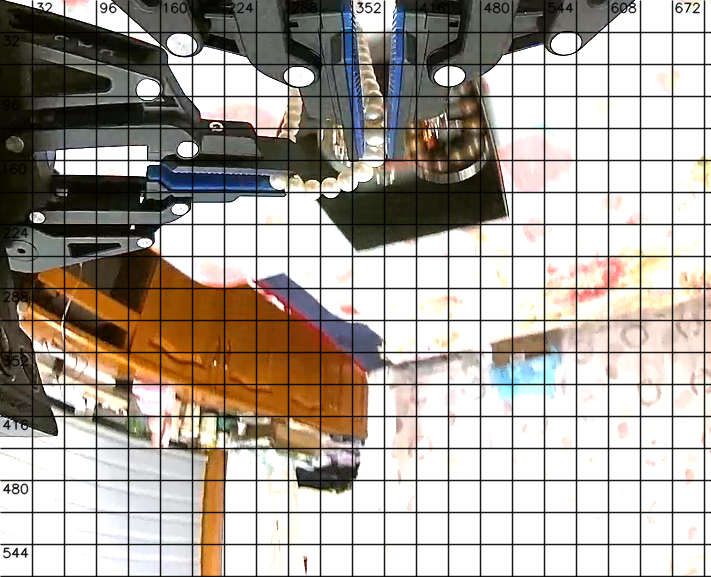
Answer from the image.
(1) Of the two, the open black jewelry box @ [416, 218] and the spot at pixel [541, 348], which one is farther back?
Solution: spot at pixel [541, 348]
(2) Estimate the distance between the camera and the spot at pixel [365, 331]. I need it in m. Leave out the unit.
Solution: 1.287
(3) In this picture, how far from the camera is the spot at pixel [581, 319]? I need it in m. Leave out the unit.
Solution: 1.167
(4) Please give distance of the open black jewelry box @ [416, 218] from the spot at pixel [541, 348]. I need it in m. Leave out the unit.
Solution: 1.664
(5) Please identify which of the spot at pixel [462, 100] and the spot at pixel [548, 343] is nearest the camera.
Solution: spot at pixel [462, 100]
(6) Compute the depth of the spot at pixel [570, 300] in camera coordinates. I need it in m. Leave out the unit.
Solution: 1.064
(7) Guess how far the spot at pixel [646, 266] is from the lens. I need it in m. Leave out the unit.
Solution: 0.884
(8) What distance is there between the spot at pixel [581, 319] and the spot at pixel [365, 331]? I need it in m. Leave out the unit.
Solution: 0.774
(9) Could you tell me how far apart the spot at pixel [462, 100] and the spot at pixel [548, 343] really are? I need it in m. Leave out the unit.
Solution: 1.735
